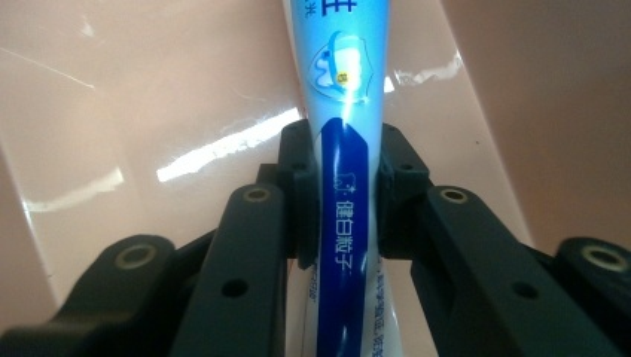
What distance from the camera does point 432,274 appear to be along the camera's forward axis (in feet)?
0.250

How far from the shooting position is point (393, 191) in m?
0.085

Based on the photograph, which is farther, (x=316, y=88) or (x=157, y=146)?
(x=157, y=146)

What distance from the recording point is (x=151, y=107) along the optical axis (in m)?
0.149

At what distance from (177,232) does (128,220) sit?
0.023m

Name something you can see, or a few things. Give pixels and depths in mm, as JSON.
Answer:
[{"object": "tray", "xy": [134, 112], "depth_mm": 148}]

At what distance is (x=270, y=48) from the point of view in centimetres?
15.3

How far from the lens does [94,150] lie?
0.482ft

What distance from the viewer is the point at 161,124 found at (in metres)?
0.149

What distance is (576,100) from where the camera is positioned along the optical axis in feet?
0.411

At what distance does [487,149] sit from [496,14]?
6.0 centimetres

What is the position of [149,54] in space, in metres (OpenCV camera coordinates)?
(-0.077, -0.058, 0.149)

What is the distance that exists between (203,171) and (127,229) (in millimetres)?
43

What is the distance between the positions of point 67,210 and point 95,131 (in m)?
0.038

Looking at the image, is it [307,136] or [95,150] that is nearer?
[307,136]

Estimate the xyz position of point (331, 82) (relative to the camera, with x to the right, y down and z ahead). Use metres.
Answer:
(0.004, -0.027, 0.089)

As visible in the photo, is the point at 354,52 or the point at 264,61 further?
the point at 264,61

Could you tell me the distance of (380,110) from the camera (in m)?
0.095
